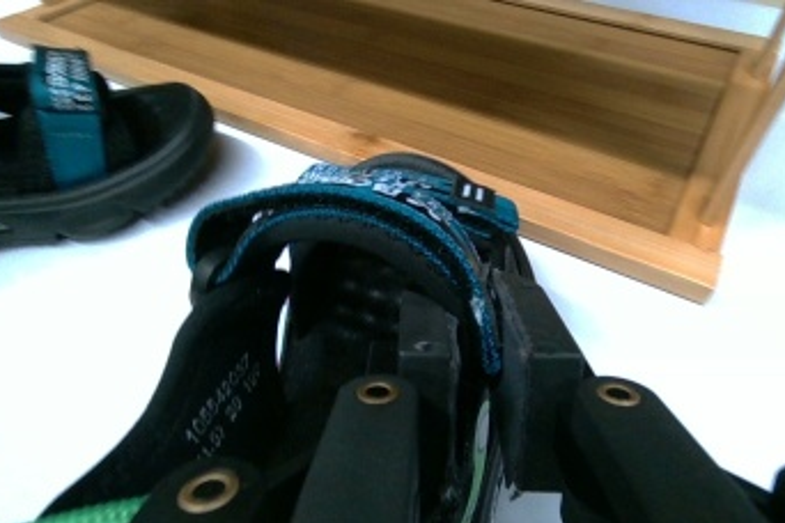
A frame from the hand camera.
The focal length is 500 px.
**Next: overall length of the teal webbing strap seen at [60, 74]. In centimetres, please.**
5.4

